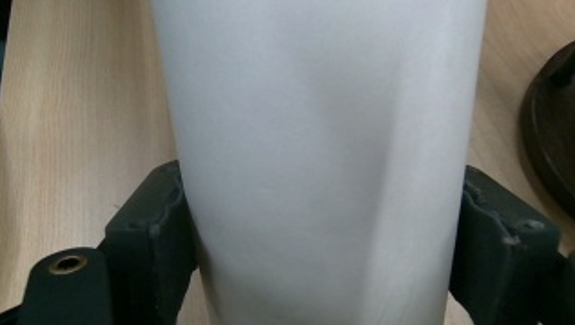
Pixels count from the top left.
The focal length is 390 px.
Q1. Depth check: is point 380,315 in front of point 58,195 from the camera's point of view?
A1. yes

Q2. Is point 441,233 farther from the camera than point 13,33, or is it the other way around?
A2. Point 13,33, by depth.

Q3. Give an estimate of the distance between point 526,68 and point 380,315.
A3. Just about 167mm.

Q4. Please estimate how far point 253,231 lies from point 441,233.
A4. Close to 34mm.

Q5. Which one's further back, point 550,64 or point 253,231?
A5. point 550,64

